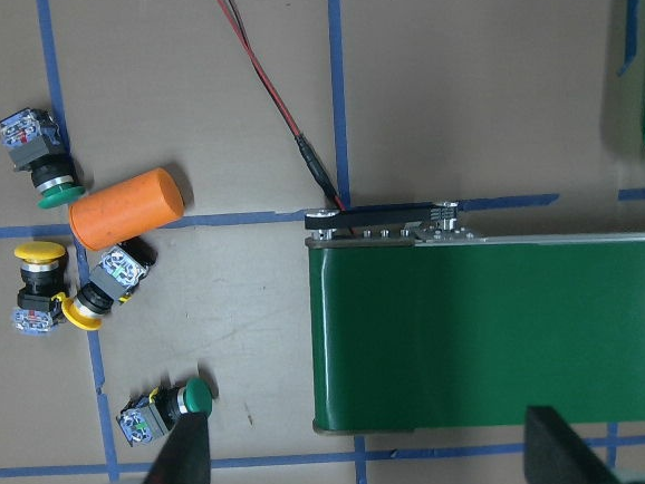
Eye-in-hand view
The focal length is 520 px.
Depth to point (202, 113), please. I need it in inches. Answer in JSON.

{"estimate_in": 17.1}

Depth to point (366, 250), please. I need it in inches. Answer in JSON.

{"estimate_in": 15.1}

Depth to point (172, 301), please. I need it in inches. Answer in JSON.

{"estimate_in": 18.7}

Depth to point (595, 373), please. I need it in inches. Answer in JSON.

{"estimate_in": 15.9}

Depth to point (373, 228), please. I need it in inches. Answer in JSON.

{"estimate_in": 17.3}

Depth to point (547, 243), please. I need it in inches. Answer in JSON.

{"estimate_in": 15.0}

